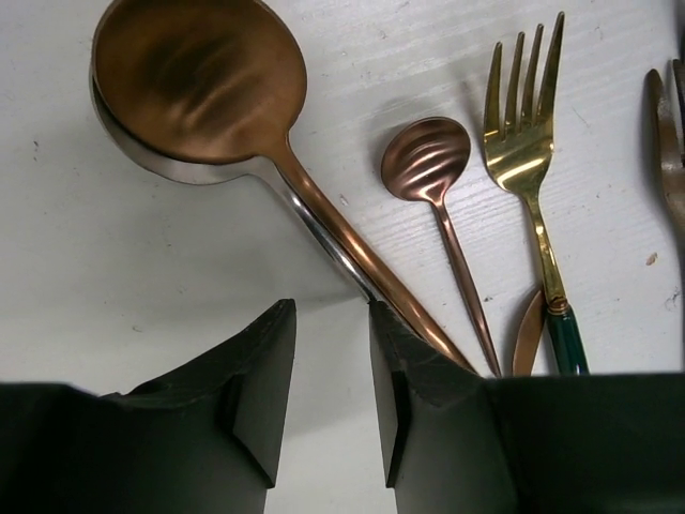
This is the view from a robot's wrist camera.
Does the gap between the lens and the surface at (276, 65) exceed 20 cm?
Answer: no
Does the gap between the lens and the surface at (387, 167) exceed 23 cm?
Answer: no
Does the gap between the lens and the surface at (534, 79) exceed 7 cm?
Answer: yes
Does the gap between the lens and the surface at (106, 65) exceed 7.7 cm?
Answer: yes
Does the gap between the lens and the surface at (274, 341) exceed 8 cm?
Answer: yes
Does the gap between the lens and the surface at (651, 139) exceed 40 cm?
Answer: no
